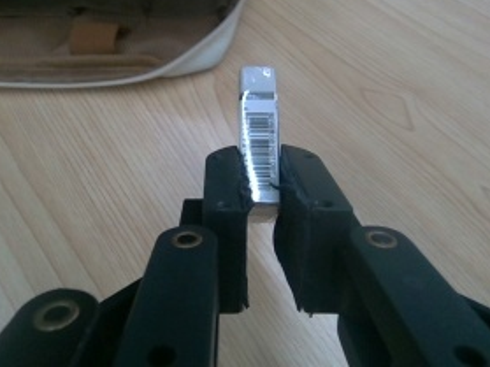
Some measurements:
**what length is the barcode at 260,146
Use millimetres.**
Roughly 19 millimetres at its longest.

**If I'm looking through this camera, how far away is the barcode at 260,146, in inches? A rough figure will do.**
Its depth is about 4 inches.

